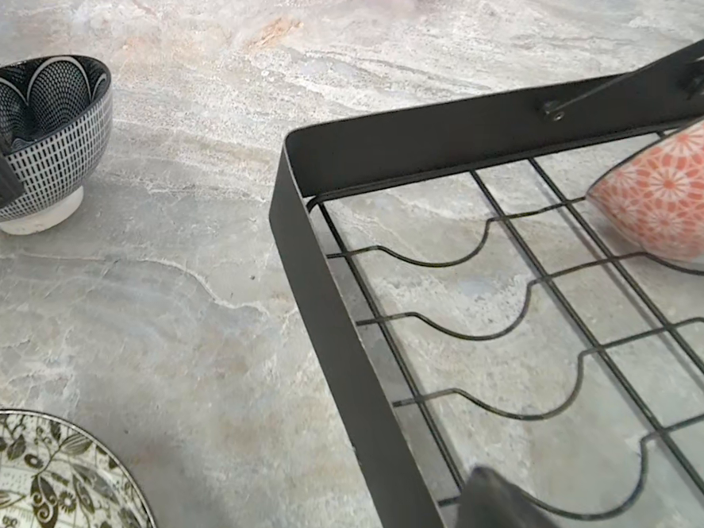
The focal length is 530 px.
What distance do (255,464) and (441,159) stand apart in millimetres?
179

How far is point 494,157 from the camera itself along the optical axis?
329 mm

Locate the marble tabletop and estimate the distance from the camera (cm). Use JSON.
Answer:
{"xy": [184, 294], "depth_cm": 26.9}

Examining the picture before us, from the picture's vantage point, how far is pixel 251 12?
16.09 inches

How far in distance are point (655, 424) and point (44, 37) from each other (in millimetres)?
424

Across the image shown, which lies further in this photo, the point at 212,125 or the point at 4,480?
the point at 212,125

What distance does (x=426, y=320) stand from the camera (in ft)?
0.871

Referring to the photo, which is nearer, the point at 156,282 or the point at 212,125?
the point at 156,282

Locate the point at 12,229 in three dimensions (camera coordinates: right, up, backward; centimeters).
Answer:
(-17.9, 1.5, -25.0)

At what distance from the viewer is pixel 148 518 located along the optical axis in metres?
0.170

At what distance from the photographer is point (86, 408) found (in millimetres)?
230

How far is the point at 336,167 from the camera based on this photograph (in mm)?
283

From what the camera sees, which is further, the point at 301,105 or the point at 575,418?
the point at 301,105

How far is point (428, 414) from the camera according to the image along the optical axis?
26.7 centimetres

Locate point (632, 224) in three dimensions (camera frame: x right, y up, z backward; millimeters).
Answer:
(125, 20, -292)

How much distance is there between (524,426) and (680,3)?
42.4 cm

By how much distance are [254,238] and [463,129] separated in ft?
0.404

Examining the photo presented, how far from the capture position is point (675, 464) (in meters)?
0.283

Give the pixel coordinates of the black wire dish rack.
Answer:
(351,211)
